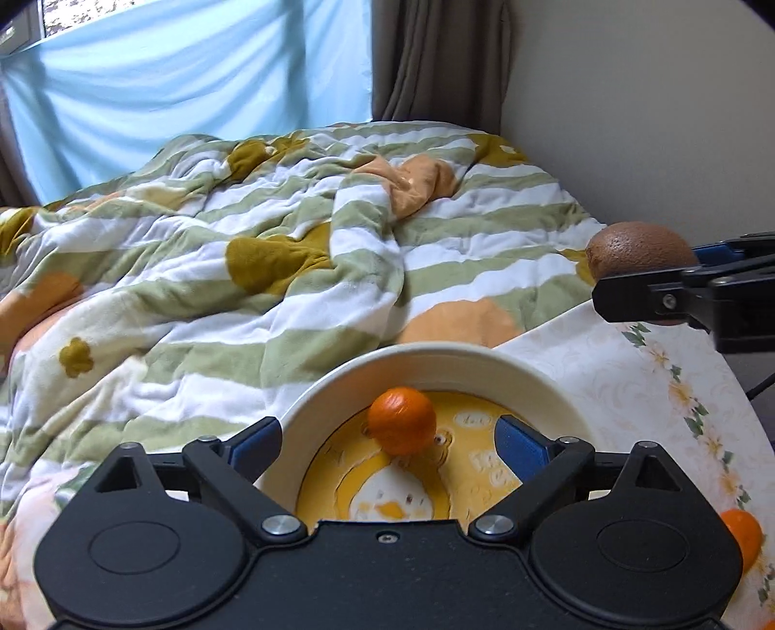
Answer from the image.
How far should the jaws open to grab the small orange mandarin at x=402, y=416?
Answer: 1.4 in
